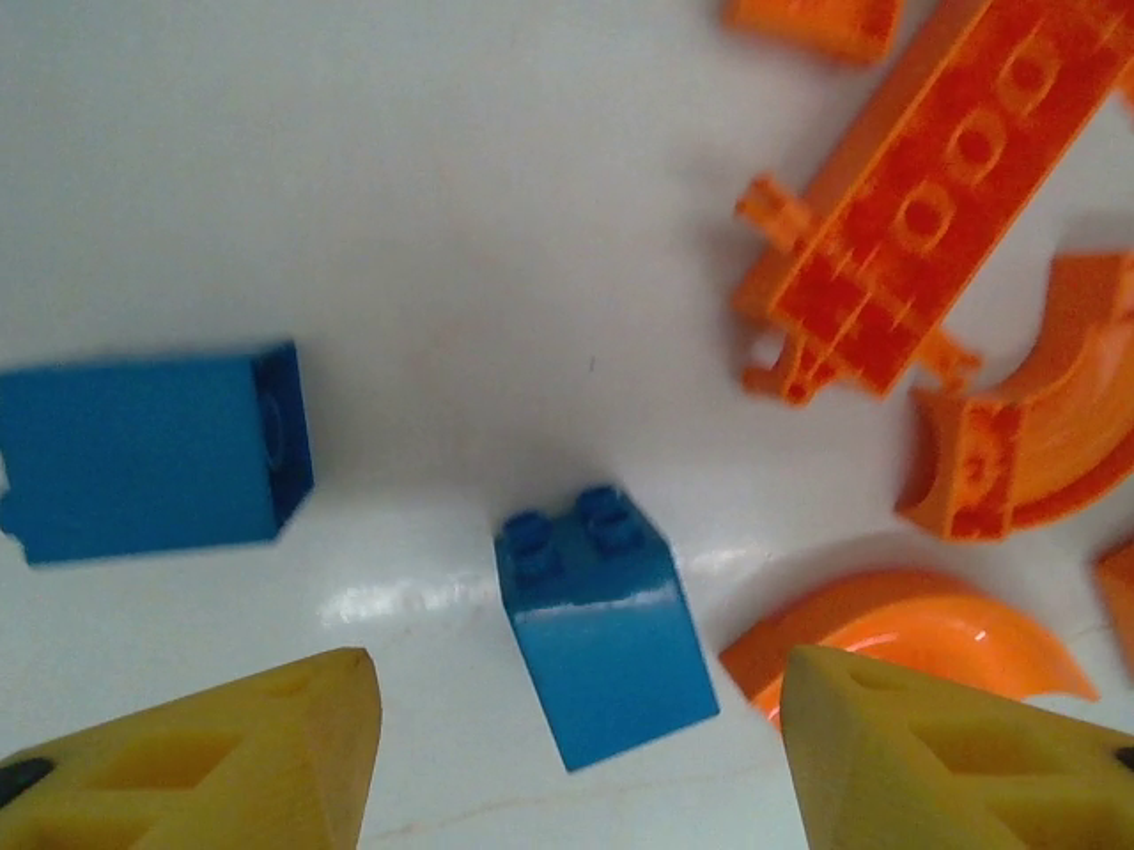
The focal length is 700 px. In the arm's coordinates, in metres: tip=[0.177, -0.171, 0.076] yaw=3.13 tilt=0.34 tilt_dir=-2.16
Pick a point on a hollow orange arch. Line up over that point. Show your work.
Hollow orange arch: at (1028, 434)
Spot straight below the gripper: (546, 597)
Offset right in the image ≈ 0.113 m
Offset up in the image ≈ 0.021 m
Image right, in the arm's axes = (cos(yaw), sin(yaw)) = (cos(3.13), sin(3.13)) = (-1.000, 0.012)
Image up, in the arm's axes = (-sin(yaw), cos(yaw)) = (-0.012, -1.000)
Move = offset right × image right + offset up × image up = 0.113 × (-1.000, 0.012) + 0.021 × (-0.012, -1.000) = (-0.113, -0.020) m
Target = tip + move = (0.177, -0.171) + (-0.113, -0.020) = (0.064, -0.191) m
Length of the move = √((-0.113)² + (-0.020)²) = 0.115 m
Lined up before the move (within 0.02 m)? 0.115 ≥ 0.02, so no
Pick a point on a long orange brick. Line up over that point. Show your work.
Long orange brick: at (922, 213)
Spot straight below the gripper: (546, 597)
Offset right in the image ≈ 0.074 m
Offset up in the image ≈ 0.067 m
Image right, in the arm's axes = (cos(yaw), sin(yaw)) = (cos(3.13), sin(3.13)) = (-1.000, 0.012)
Image up, in the arm's axes = (-sin(yaw), cos(yaw)) = (-0.012, -1.000)
Move = offset right × image right + offset up × image up = 0.074 × (-1.000, 0.012) + 0.067 × (-0.012, -1.000) = (-0.075, -0.066) m
Target = tip + move = (0.177, -0.171) + (-0.075, -0.066) = (0.102, -0.237) m
Length of the move = √((-0.075)² + (-0.066)²) = 0.100 m
Lined up before the move (within 0.02 m)? 0.100 ≥ 0.02, so no
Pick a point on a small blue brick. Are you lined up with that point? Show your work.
Small blue brick: at (603, 620)
Spot straight below the gripper: (546, 597)
Offset right in the image ≈ 0.010 m
Offset up in the image ≈ -0.005 m
Image right, in the arm's axes = (cos(yaw), sin(yaw)) = (cos(3.13), sin(3.13)) = (-1.000, 0.012)
Image up, in the arm's axes = (-sin(yaw), cos(yaw)) = (-0.012, -1.000)
Move = offset right × image right + offset up × image up = 0.010 × (-1.000, 0.012) + (-0.005) × (-0.012, -1.000) = (-0.010, 0.005) m
Target = tip + move = (0.177, -0.171) + (-0.010, 0.005) = (0.167, -0.166) m
Length of the move = √((-0.010)² + 0.005²) = 0.011 m
Lined up (within 0.02 m)? 0.011 < 0.02, so yes
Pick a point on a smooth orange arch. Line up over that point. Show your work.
Smooth orange arch: at (904, 638)
Spot straight below the gripper: (546, 597)
Offset right in the image ≈ 0.085 m
Offset up in the image ≈ -0.025 m
Image right, in the arm's axes = (cos(yaw), sin(yaw)) = (cos(3.13), sin(3.13)) = (-1.000, 0.012)
Image up, in the arm's axes = (-sin(yaw), cos(yaw)) = (-0.012, -1.000)
Move = offset right × image right + offset up × image up = 0.085 × (-1.000, 0.012) + (-0.025) × (-0.012, -1.000) = (-0.085, 0.026) m
Target = tip + move = (0.177, -0.171) + (-0.085, 0.026) = (0.092, -0.145) m
Length of the move = √((-0.085)² + 0.026²) = 0.089 m
Lined up before the move (within 0.02 m)? 0.089 ≥ 0.02, so no
